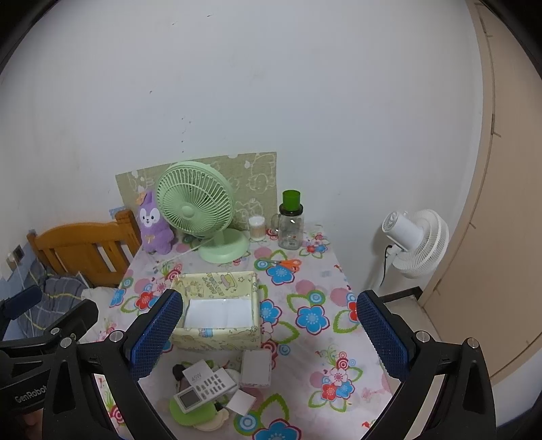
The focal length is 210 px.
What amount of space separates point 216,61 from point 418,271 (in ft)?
3.19

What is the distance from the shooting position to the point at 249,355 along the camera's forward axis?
0.36 m

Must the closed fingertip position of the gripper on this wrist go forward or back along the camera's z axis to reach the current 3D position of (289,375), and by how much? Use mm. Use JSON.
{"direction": "forward", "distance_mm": 216}

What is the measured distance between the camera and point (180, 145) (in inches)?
23.09

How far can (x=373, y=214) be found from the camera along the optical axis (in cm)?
81.0

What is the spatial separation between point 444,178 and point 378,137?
48.4 centimetres

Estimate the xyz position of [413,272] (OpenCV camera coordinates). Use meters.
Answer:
(0.542, 0.153, 0.637)

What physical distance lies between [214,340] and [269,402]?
0.17 m

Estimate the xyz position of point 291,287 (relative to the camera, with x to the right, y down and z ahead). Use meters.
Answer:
(0.059, 0.148, 0.544)

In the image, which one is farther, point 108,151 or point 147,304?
point 108,151

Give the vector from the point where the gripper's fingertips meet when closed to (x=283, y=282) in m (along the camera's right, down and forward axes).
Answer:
(0.037, 0.102, 0.431)

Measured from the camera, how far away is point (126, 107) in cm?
47.1

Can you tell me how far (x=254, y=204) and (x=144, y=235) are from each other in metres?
0.41

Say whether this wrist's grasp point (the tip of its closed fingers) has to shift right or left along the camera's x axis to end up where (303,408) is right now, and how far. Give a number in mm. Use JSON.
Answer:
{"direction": "right", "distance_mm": 63}

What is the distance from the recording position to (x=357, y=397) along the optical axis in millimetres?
284

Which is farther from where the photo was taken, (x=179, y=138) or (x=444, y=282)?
(x=444, y=282)

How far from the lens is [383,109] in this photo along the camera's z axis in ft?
1.85

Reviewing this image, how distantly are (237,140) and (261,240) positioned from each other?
0.34 metres

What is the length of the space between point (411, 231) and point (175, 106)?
90.6 cm

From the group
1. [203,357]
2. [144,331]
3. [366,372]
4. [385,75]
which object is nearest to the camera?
[144,331]

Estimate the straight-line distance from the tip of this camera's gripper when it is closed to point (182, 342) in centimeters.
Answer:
35.7

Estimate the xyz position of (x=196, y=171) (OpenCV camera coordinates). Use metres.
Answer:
(-0.164, -0.135, 0.435)

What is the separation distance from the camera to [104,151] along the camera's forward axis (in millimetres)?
538

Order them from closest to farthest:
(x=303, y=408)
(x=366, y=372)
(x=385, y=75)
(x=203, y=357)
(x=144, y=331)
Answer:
(x=144, y=331) < (x=303, y=408) < (x=366, y=372) < (x=203, y=357) < (x=385, y=75)

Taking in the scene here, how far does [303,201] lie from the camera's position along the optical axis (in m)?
0.75

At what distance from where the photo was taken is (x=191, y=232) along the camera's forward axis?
1.772ft

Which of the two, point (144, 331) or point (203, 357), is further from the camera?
point (203, 357)
